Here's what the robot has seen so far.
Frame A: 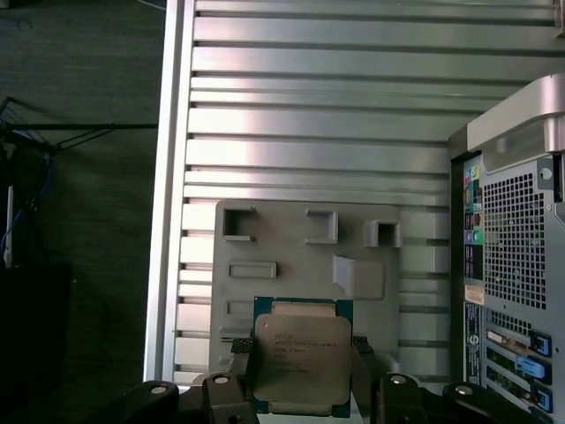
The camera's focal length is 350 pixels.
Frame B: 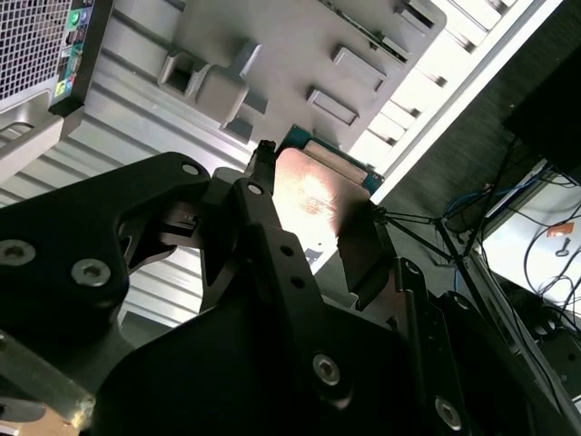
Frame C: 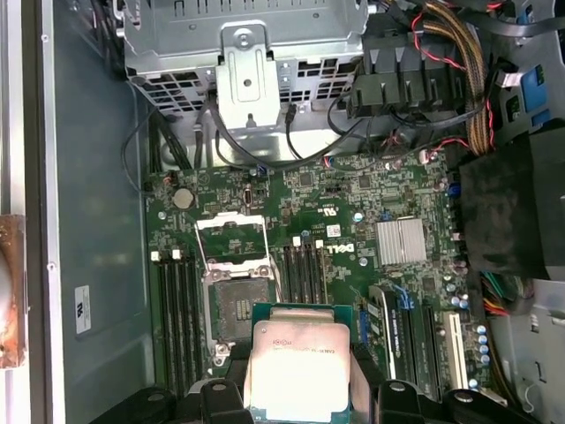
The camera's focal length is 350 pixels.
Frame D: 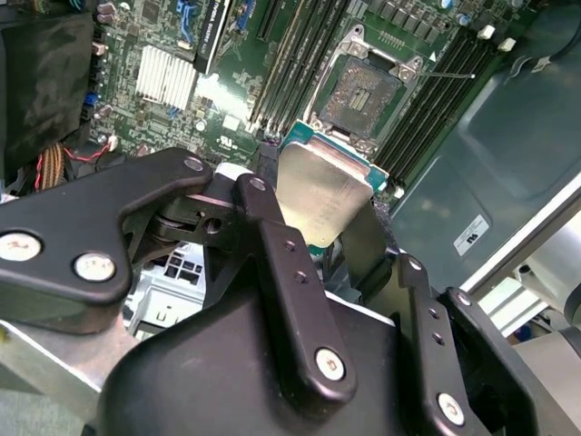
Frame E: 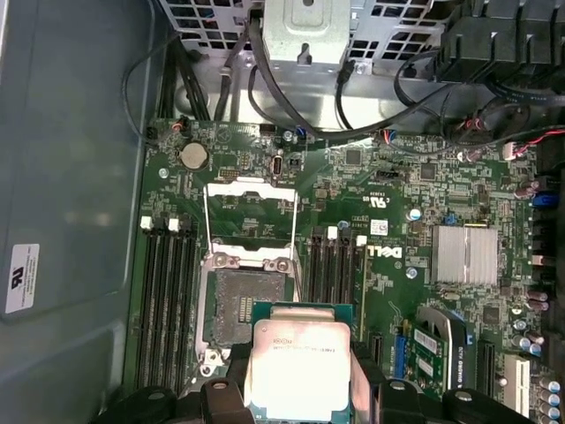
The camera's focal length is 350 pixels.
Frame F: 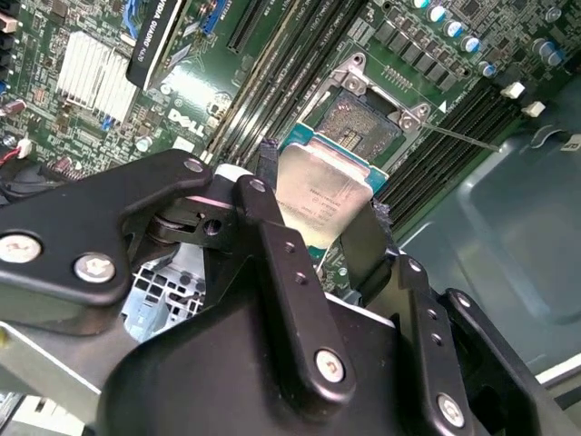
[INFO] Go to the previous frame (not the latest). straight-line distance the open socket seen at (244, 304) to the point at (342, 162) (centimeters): 13.1
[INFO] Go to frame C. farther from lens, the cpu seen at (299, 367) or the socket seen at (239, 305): socket
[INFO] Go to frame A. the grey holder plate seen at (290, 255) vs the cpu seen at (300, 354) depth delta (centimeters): 26.0
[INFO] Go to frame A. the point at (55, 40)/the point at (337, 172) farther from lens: point at (55, 40)
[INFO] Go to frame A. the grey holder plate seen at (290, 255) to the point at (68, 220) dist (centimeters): 117.4
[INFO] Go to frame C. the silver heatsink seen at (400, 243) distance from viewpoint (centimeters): 33.7
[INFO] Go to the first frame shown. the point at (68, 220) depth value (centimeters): 127.8
